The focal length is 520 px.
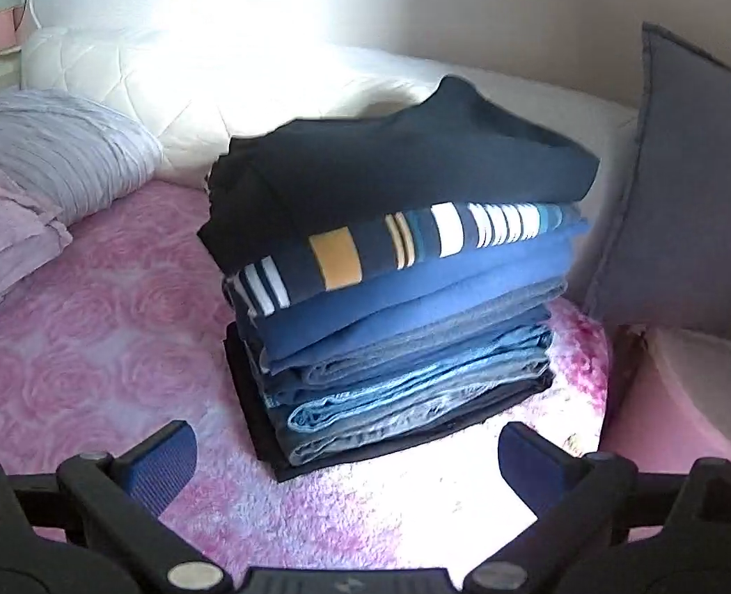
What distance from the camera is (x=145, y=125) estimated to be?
0.924 metres

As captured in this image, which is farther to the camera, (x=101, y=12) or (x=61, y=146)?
(x=101, y=12)

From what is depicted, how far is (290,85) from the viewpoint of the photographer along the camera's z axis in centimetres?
82.9

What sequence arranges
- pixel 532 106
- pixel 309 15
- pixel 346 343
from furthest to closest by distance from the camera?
pixel 309 15 > pixel 532 106 > pixel 346 343

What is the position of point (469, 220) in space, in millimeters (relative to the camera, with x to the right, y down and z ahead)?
(88, -65, 428)

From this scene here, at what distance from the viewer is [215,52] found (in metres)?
0.860

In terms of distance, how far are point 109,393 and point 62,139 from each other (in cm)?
50.6

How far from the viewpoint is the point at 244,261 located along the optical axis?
38.9 cm

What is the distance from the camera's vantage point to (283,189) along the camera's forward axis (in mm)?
382

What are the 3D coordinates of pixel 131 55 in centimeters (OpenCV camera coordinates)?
(-47.5, -49.7, 89.8)

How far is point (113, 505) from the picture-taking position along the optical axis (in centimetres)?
7.2

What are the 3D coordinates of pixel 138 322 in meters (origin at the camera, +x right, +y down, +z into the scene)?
(-0.329, 0.036, 0.700)

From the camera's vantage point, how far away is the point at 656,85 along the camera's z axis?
578 mm

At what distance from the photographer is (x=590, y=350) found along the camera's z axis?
2.187 feet

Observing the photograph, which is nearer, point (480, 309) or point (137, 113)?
point (480, 309)

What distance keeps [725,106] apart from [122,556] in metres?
0.796

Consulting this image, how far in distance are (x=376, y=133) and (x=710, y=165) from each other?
49.4 cm

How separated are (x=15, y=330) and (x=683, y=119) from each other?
40.24 inches

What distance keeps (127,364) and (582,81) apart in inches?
34.80

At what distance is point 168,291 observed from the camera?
75.3 centimetres

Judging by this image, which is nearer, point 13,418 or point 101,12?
point 13,418

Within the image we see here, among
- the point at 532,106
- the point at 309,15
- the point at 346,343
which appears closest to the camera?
the point at 346,343

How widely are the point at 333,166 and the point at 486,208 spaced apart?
138 millimetres
